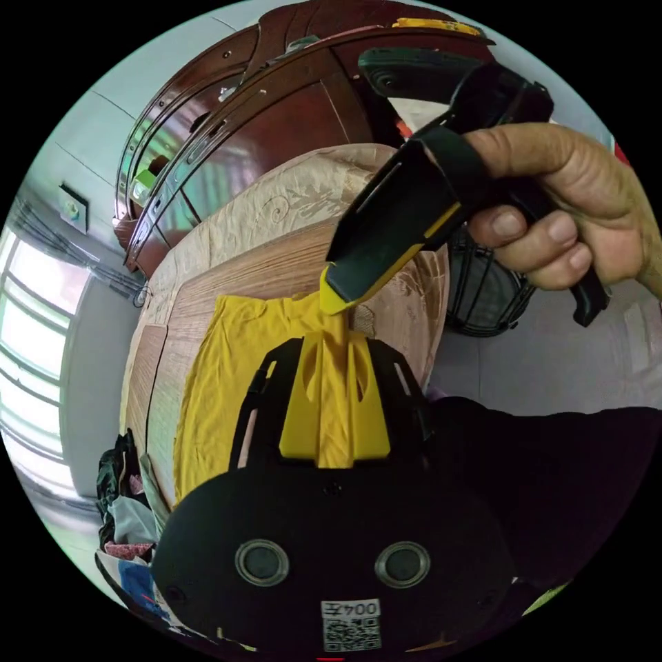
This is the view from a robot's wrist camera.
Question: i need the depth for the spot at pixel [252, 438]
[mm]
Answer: approx. 63 millimetres

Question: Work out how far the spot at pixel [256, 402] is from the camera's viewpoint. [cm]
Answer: approx. 7.5 centimetres

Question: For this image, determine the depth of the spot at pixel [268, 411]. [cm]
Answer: approx. 7.2 centimetres

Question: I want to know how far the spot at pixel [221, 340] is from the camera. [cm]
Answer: approx. 39.8 centimetres

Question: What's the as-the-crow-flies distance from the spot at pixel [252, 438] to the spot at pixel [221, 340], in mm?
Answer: approx. 406 millimetres

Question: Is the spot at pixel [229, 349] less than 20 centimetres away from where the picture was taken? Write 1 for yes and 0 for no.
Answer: 0

